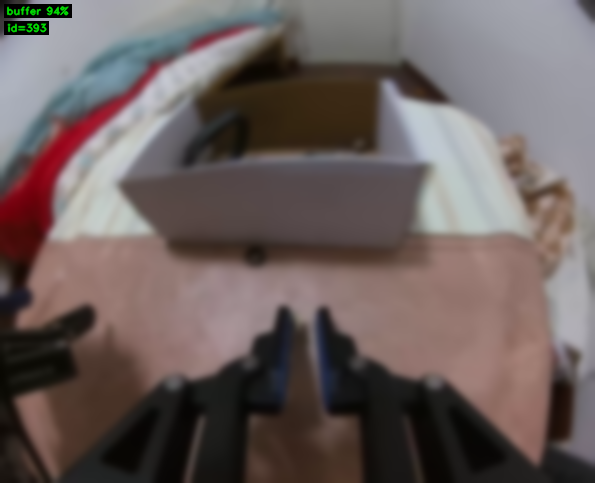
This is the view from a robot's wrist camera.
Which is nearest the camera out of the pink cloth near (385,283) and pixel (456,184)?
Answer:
The pink cloth near (385,283) is closest.
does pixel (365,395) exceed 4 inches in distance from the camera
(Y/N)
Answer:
N
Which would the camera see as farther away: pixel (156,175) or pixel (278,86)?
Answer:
Pixel (278,86) is further away.
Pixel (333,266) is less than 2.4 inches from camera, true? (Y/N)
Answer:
N
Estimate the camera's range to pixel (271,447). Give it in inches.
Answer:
It's about 3.7 inches away.
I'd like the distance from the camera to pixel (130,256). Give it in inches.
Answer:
7.1 inches or so.
